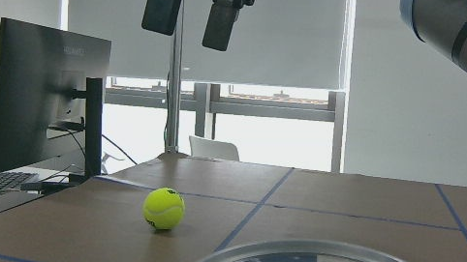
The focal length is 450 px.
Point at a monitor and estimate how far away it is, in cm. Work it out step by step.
Location: (51, 70)
Opposite edges: (42, 161), (57, 29)
Apparent size = √((57 − 42)² + (161 − 29)²) = 133 px
Physical size ≈ 31.5 cm
Depth = focal length × physical size / apparent size = 450 × 31.5 / 133 = 106.6 cm
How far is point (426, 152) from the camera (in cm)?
249.9
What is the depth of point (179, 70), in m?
1.397
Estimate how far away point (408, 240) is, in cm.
78.0
